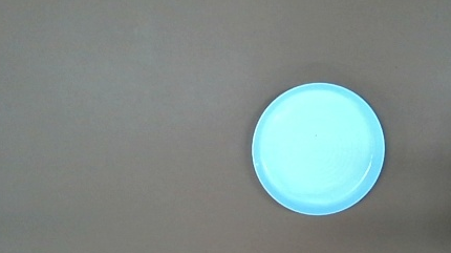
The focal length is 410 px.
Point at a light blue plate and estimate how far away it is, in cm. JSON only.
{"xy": [320, 147], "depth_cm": 58.6}
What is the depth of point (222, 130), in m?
0.594
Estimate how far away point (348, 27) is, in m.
0.563
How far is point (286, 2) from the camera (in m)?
0.561
